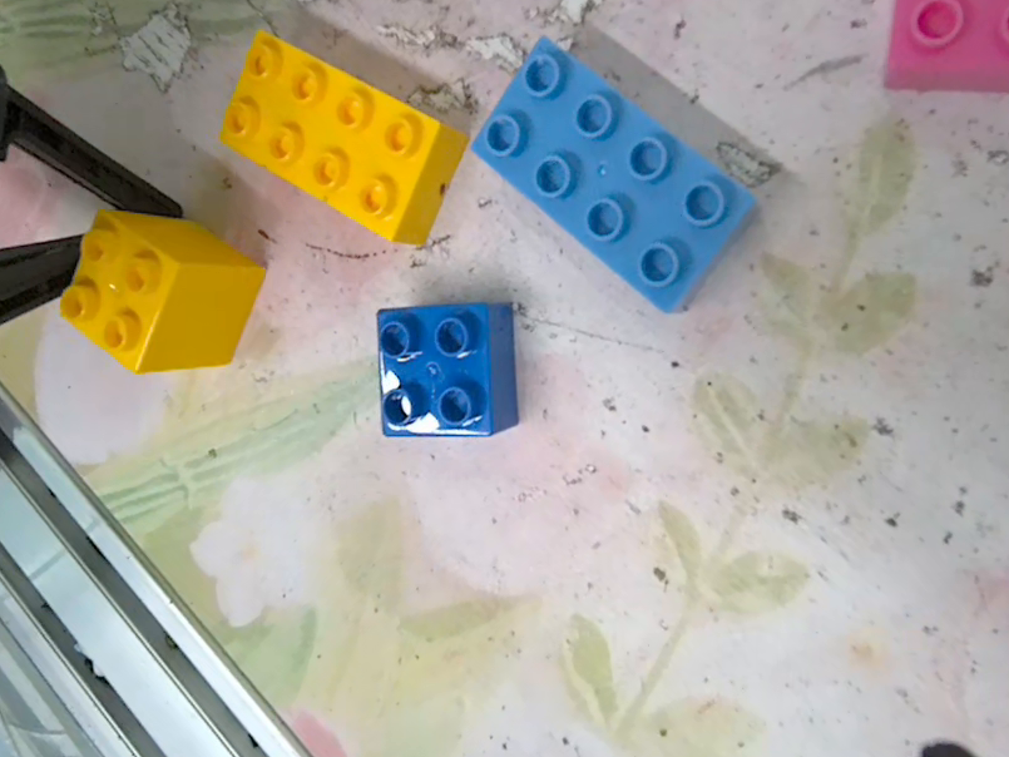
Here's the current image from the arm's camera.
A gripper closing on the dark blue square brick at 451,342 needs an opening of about three centimetres.
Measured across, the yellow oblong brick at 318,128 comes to three centimetres.
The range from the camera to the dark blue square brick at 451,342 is twenty-one centimetres.
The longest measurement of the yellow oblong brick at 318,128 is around seven centimetres.
